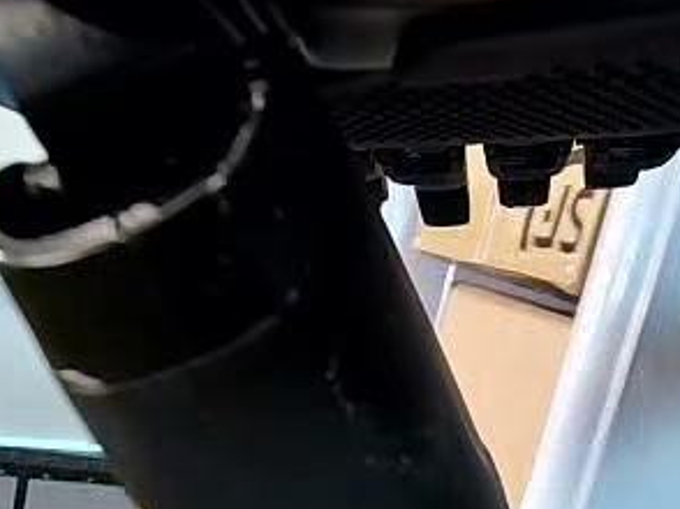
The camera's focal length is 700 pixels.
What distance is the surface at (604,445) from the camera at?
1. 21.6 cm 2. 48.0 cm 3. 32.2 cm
3
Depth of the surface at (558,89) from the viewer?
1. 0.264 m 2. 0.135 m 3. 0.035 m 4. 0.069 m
4
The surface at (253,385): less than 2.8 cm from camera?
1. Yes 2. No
2
